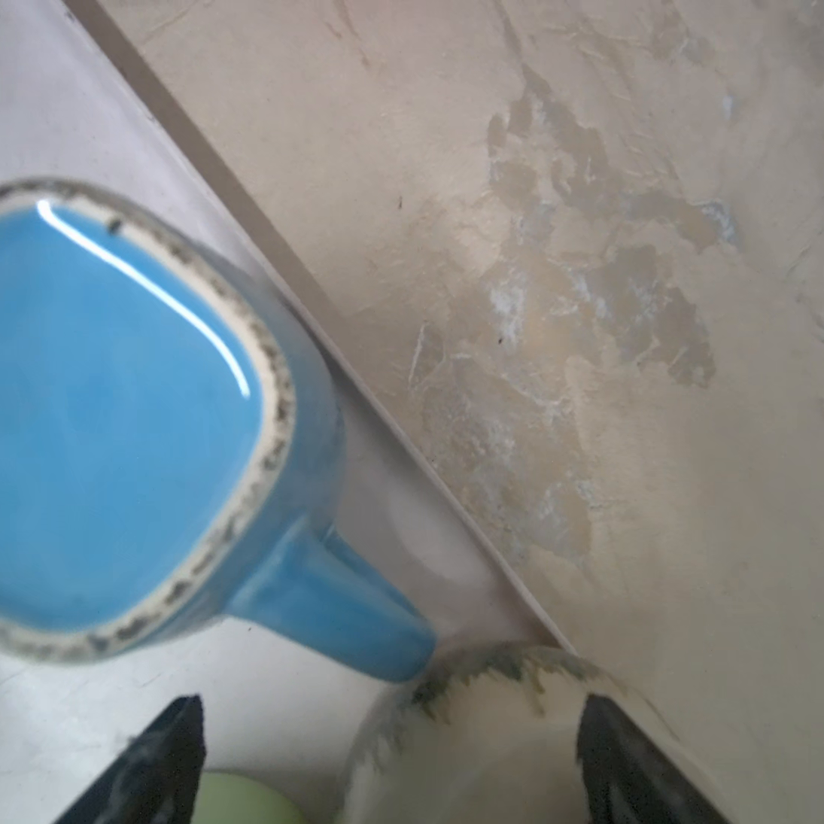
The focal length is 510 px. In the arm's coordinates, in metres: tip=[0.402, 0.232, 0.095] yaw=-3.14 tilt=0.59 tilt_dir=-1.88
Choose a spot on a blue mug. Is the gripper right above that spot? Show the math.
Blue mug: pixel (63, 421)
Going straight down, the gripper lands at: (340, 629)
Error right in the image: about -0.046 m
Error up in the image: about 0.050 m
Image right, in the arm's axes = (cos(yaw), sin(yaw)) = (cos(-3.14), sin(-3.14)) = (-1.000, -0.002)
Image up, in the arm's axes = (-sin(yaw), cos(yaw)) = (0.002, -1.000)
Move = error right * image right + error up * image up = -0.046 * (-1.000, -0.002) + 0.050 * (0.002, -1.000) = (0.046, -0.050) m
Target = tip + move = (0.402, 0.232) + (0.046, -0.050) = (0.448, 0.182) m
Distance to move = sqrt(0.046^2 + (-0.050)^2) = 0.068 m
Lined up (within 0.02 m)? 0.068 >= 0.02, so no
